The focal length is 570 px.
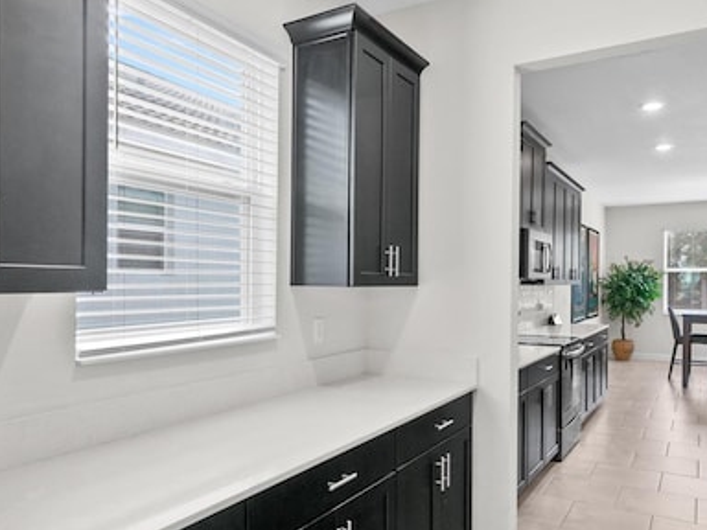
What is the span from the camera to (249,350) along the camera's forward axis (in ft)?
7.82

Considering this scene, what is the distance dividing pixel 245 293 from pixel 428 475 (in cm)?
108

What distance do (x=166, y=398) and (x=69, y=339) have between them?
16.8 inches

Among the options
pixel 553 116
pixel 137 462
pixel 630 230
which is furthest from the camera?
pixel 630 230

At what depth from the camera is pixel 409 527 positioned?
7.19 feet

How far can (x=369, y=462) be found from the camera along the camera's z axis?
1927 millimetres

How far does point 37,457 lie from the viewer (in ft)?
5.29

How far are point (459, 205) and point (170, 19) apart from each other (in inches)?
58.9

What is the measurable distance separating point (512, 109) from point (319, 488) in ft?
6.37

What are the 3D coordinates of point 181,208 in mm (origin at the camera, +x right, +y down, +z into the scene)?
(-637, -205, 2155)

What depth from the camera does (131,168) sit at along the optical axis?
1.93m

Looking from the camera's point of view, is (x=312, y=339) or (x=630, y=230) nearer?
(x=312, y=339)

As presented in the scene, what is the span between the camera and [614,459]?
440 centimetres

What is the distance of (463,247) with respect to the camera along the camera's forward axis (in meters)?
2.81

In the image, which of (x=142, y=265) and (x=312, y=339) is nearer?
(x=142, y=265)

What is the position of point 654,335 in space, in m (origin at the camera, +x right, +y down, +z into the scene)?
(5.34, 1.26, 9.83)

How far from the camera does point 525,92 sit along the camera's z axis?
161 inches

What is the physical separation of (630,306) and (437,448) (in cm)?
826

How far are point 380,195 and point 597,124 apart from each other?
3.08 metres

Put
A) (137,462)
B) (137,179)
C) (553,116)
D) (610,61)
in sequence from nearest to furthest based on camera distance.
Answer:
(137,462)
(137,179)
(610,61)
(553,116)

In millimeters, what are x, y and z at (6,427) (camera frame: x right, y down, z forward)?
(-927, 439, 1545)

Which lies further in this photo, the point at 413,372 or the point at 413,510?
the point at 413,372

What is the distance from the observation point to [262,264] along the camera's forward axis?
2.50 m
